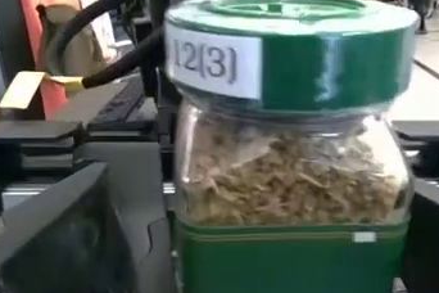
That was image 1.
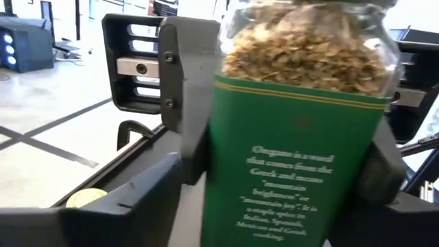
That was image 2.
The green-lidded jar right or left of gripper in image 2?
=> right
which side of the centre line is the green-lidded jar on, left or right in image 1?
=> right
